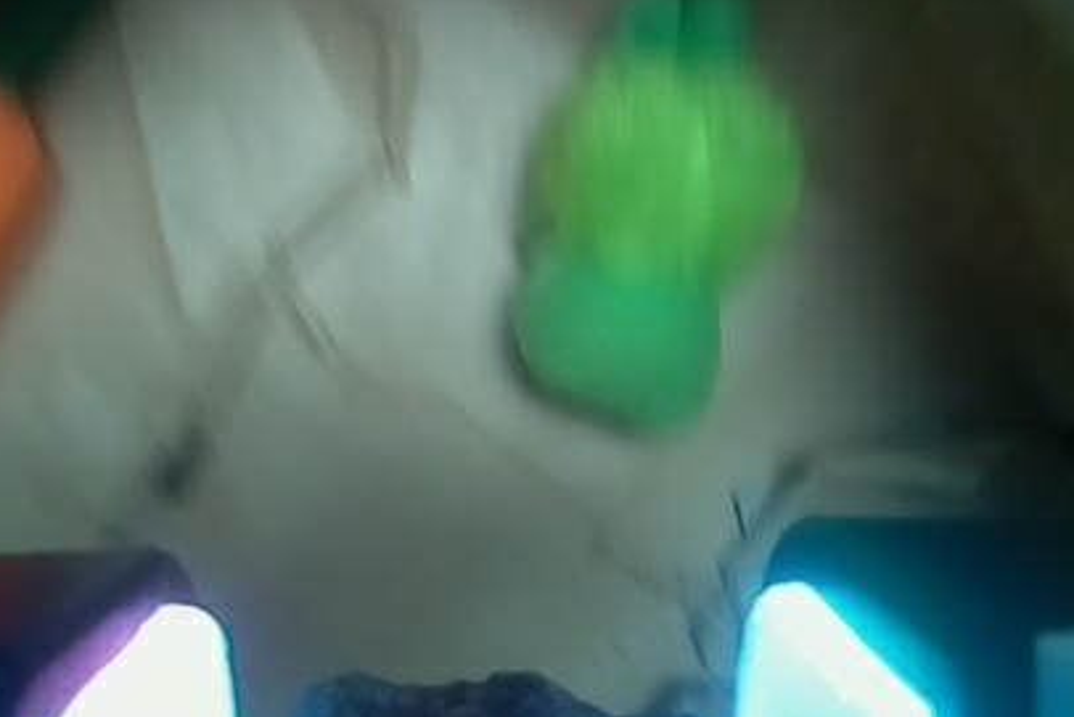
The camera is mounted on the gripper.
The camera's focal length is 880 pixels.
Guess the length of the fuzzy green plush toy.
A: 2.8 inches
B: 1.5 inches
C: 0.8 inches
A: 2.8 inches
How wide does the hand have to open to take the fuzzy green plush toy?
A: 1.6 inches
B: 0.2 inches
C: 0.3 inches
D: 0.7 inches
A: 1.6 inches
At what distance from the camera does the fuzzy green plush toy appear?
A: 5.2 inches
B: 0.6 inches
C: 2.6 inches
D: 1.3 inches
A: 5.2 inches
